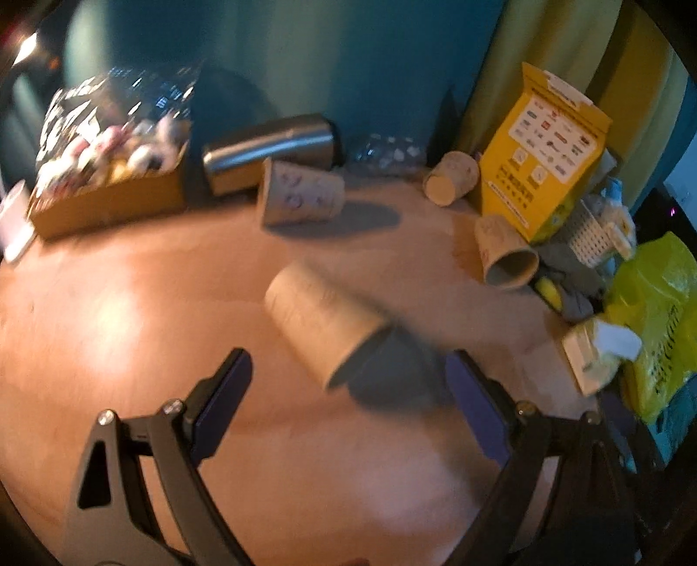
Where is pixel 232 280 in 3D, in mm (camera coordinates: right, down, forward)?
(-107, -2, 235)

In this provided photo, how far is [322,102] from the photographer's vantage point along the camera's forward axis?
1.018 feet

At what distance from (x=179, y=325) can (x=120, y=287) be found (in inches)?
3.48

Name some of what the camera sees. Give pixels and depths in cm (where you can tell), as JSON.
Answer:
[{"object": "wooden table", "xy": [109, 304]}, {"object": "printed paper cup", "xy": [301, 196], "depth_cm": 25.1}, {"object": "plain paper cup", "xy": [322, 322], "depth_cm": 16.4}]

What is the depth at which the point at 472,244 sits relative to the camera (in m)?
0.341

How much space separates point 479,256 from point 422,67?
287mm

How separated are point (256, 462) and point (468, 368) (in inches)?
6.35

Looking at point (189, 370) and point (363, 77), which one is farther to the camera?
point (363, 77)

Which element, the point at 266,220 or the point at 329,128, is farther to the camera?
the point at 329,128

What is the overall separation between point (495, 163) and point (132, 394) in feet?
1.689

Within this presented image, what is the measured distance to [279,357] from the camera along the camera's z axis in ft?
0.676

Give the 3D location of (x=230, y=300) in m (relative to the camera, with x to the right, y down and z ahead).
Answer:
(-0.104, 0.016, 0.224)

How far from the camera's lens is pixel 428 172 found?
15.04 inches

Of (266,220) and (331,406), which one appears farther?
(266,220)

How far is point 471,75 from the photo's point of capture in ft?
1.001

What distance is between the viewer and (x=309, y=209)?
266mm

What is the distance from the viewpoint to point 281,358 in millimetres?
206

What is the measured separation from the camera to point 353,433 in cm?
18.3
